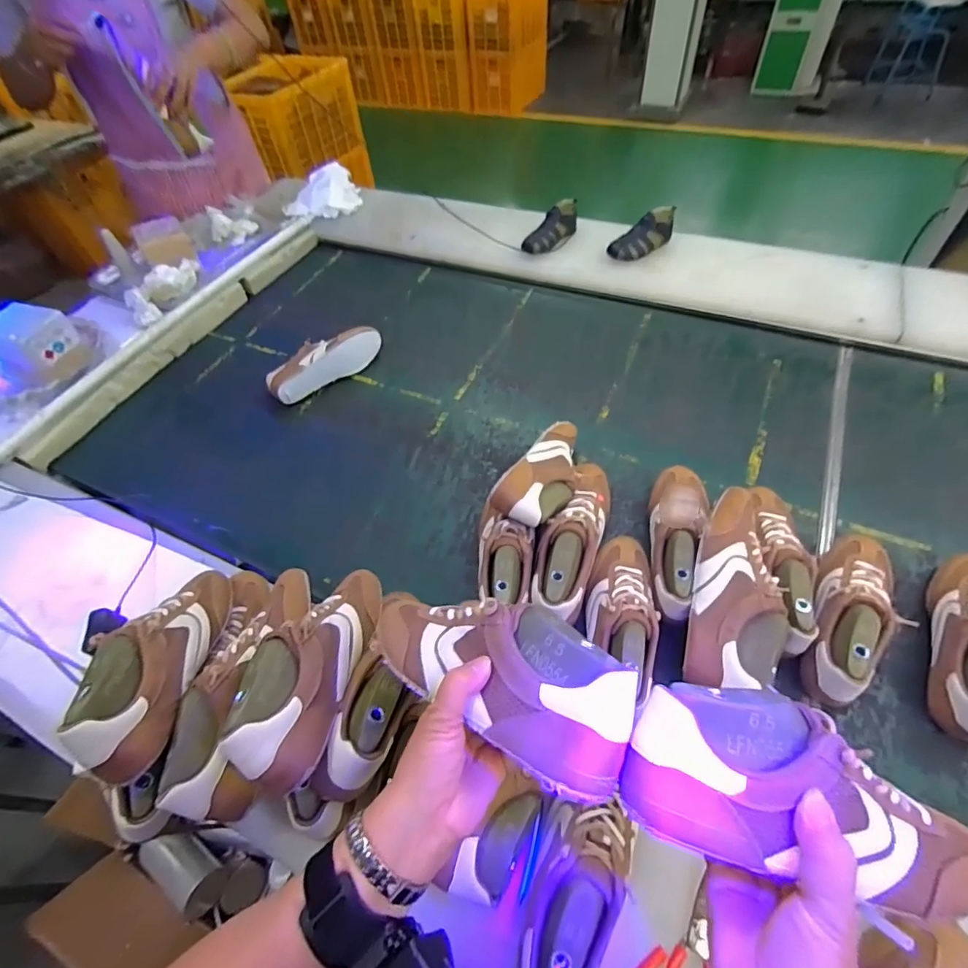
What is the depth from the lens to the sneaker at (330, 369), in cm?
97.8
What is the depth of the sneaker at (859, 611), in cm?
61.7
